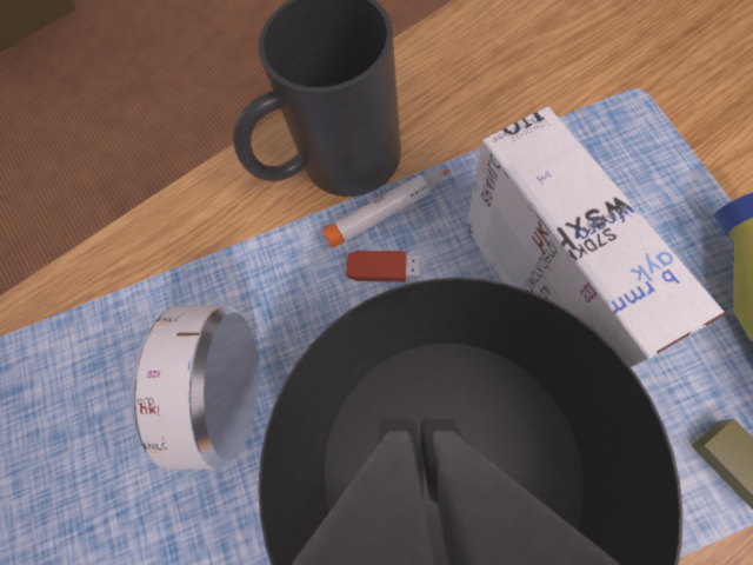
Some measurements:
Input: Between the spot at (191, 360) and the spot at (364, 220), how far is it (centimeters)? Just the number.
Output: 14.6
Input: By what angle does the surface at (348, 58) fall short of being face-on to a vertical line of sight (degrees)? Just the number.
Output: 90
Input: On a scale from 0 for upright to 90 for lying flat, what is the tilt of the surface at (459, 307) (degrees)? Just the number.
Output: 6
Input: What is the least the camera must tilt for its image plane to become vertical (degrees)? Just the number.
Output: 69
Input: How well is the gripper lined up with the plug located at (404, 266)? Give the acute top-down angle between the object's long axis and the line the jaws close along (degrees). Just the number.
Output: 3
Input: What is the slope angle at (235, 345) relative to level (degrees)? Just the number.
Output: 90
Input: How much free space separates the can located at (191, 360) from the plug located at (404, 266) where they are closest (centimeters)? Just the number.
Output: 6.9
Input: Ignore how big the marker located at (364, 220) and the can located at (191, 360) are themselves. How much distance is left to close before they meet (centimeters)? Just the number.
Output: 7.5
